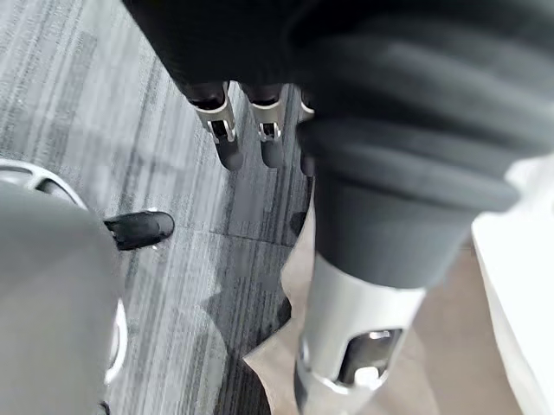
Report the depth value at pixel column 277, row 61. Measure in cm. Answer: Roughly 6.9 cm
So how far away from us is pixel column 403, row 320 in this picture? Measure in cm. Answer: Roughly 6.8 cm
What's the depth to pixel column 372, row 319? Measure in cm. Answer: Roughly 6.7 cm
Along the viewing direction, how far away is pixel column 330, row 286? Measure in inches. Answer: Roughly 2.7 in
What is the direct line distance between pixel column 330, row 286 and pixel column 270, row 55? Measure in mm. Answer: Roughly 62 mm
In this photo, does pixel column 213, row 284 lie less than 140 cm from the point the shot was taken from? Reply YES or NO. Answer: YES
